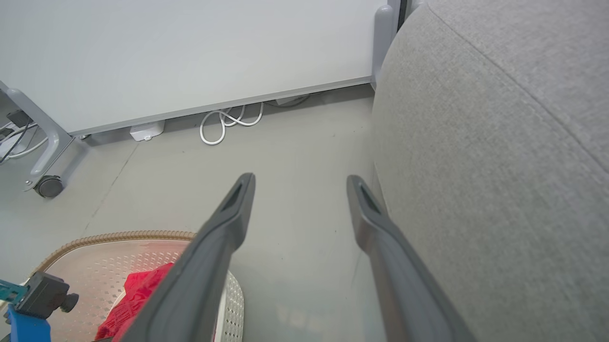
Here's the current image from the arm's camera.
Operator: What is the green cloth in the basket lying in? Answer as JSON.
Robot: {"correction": "the cloth is red, not green", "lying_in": "a pale perforated basket"}
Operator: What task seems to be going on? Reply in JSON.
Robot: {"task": "unclear, possibly handling items in or near a laundry basket"}
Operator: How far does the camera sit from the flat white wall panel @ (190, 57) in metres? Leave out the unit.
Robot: 0.547
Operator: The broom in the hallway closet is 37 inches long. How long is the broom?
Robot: 37 inches
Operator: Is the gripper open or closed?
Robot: The gripper is open.
